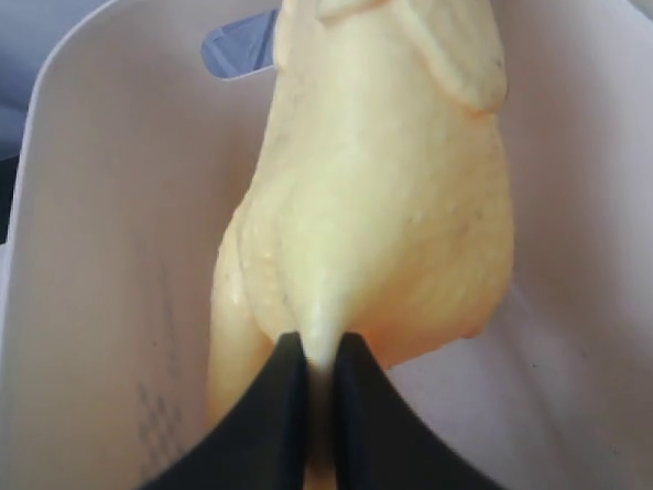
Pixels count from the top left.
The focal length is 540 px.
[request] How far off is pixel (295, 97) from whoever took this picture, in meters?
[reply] 0.126m
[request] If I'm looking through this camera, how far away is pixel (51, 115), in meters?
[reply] 0.168m
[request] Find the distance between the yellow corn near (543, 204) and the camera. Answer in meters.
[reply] Yellow corn not visible
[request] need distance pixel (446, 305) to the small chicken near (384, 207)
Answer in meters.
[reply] 0.028m
